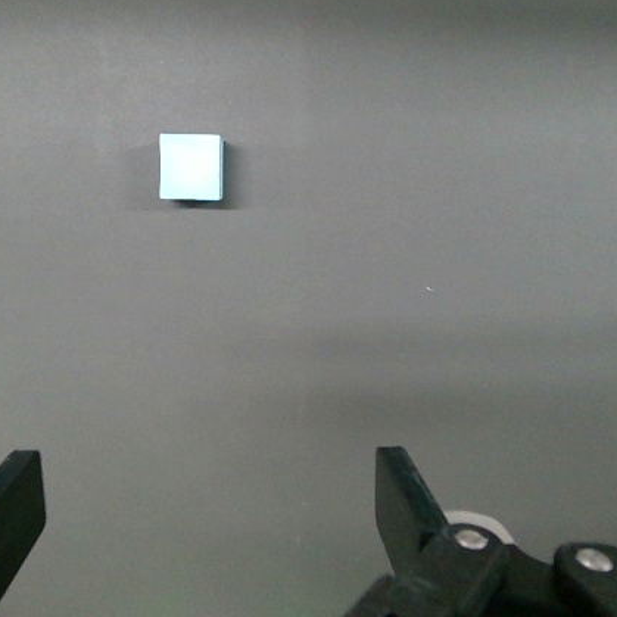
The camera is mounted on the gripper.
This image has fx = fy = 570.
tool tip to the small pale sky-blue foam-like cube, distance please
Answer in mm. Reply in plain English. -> From the end effector fingertips to the small pale sky-blue foam-like cube it is 417 millimetres.
